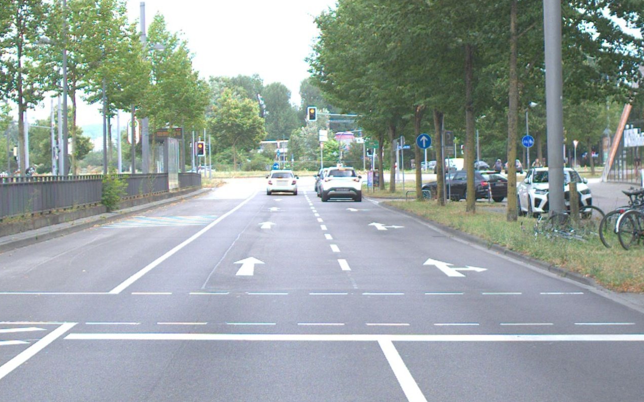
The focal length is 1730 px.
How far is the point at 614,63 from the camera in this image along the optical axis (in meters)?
43.7

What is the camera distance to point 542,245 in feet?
97.9

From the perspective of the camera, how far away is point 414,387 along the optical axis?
12.1 metres

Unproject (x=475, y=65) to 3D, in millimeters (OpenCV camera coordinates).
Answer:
(4689, -4094, 52881)

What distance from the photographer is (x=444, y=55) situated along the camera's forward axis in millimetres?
51846

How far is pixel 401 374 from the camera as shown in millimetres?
13041

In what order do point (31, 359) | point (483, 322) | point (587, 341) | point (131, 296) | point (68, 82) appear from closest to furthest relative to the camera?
1. point (31, 359)
2. point (587, 341)
3. point (483, 322)
4. point (131, 296)
5. point (68, 82)

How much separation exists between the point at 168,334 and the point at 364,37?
3641cm

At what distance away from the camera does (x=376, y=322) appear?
56.0 ft

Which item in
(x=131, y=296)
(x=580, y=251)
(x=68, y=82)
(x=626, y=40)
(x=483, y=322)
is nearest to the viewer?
(x=483, y=322)

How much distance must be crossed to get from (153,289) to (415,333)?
238 inches

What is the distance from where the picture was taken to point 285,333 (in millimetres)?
15825

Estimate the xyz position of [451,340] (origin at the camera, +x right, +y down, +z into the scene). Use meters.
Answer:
(1.15, 1.23, 15.43)

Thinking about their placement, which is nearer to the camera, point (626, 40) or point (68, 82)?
point (626, 40)

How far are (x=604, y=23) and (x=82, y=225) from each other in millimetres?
13484

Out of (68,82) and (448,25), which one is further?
(68,82)

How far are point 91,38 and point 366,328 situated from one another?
36238 mm

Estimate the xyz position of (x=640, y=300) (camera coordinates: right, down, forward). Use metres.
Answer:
(3.59, 1.11, 19.59)

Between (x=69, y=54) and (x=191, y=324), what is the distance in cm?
3460

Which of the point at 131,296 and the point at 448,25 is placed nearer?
the point at 131,296

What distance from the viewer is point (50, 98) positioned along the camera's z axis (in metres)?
42.4

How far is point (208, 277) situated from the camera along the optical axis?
23.3 meters

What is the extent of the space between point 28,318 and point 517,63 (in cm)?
2739
